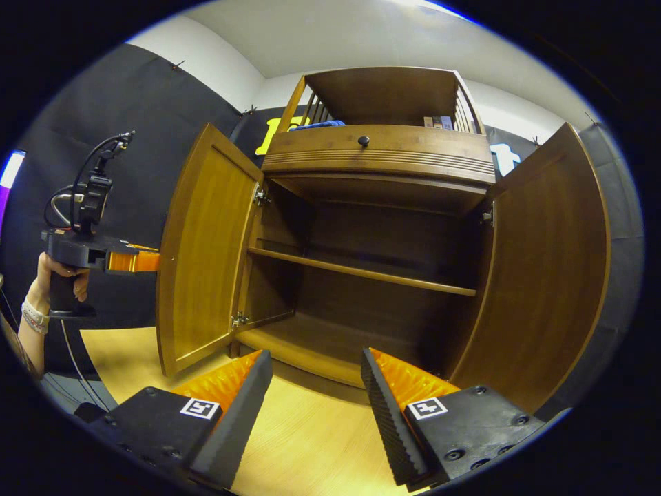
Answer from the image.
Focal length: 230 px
### Estimate how far from the lens the point at (480, 269) is. Reply in plain English.
The camera is 371mm from the point at (480, 269).

### The point at (489, 330) and the point at (199, 169): which of them is farther from the lens? Reply in plain English.
The point at (199, 169) sits farther back.

### What depth does the camera see the point at (150, 162) at? Reply in plain English.
That's 721mm.

### Can you tell how far the point at (250, 206) is from the camera? Reply in plain English.
Close to 533mm.

### Check whether the distance from the camera to the point at (396, 345) exceeds 1000mm. Answer yes or no.
No.

### In this picture, how far from the camera is the point at (341, 342)? Reply in plain English.
Its depth is about 676mm.

### Checking: how far is the point at (199, 169) from the point at (489, 330)? Reply in plain English.
Around 599mm.

